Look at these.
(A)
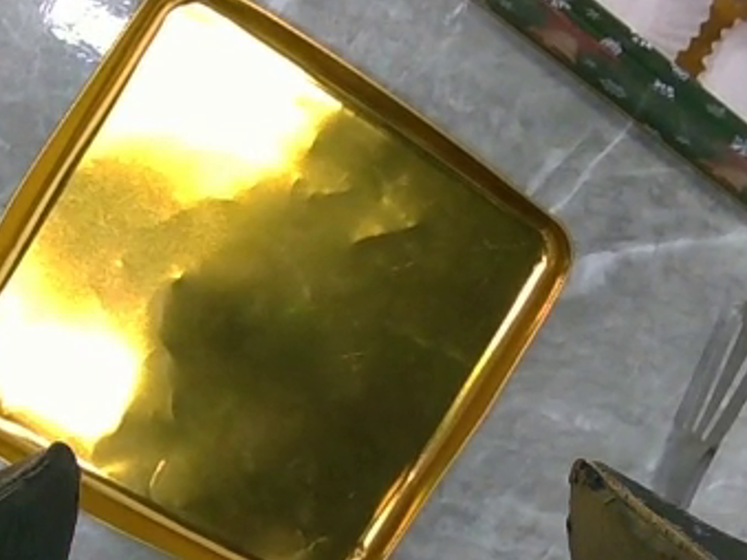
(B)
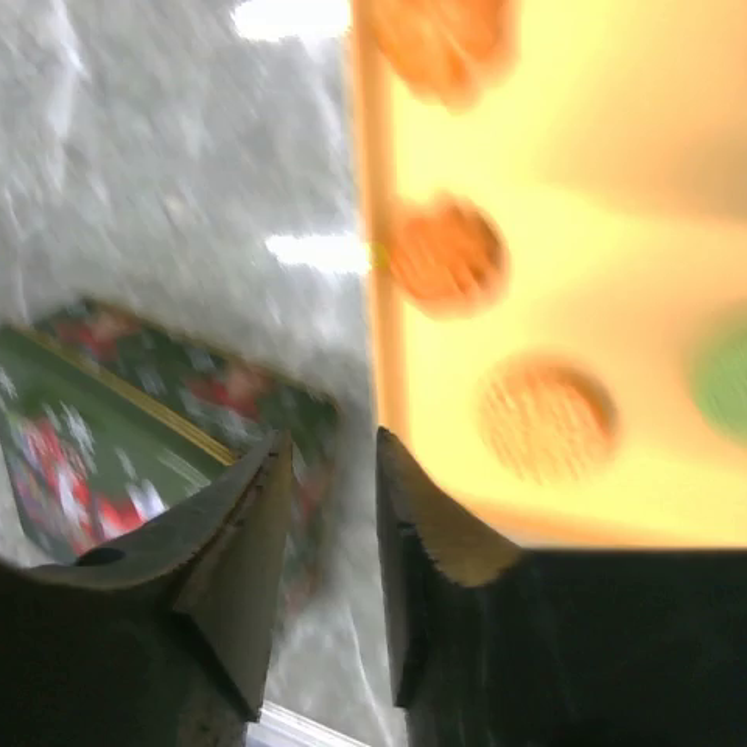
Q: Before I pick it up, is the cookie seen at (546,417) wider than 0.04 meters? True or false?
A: true
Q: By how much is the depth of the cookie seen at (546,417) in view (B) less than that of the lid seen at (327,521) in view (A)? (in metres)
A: 0.090
